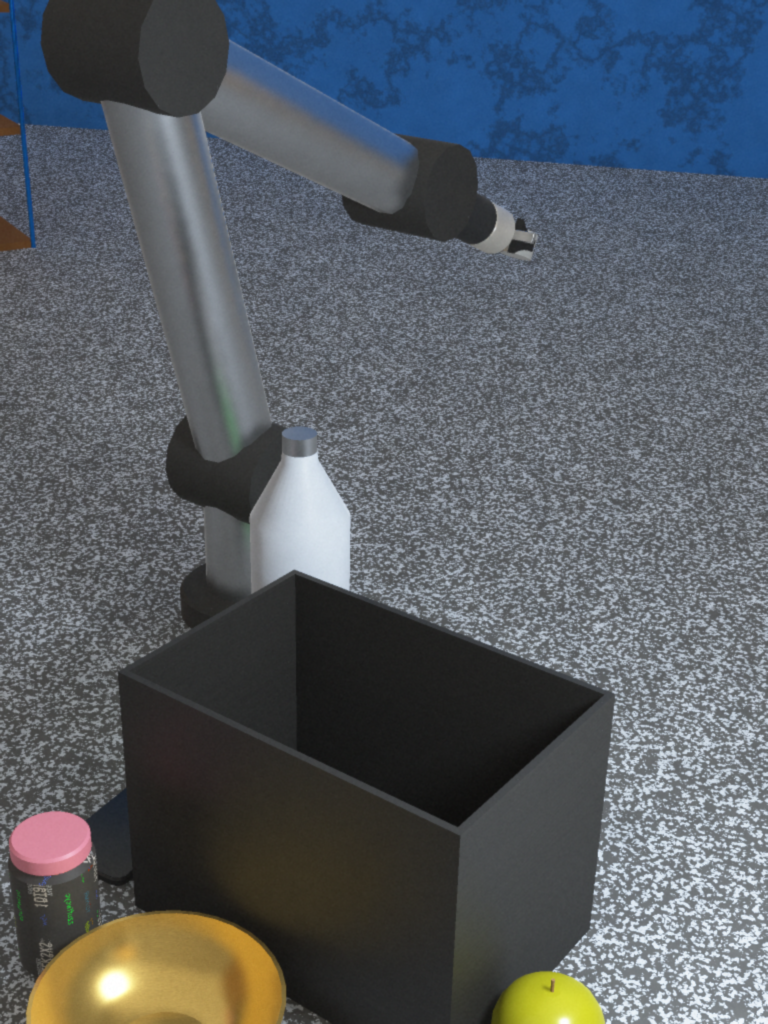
[INFO] the jar at x=52, y=885 z-depth: 100.2 centimetres
[INFO] point x=662, y=260 z-depth: 282.6 centimetres
[INFO] point x=76, y=929 z-depth: 102.8 centimetres
[INFO] point x=18, y=386 z-depth: 213.4 centimetres
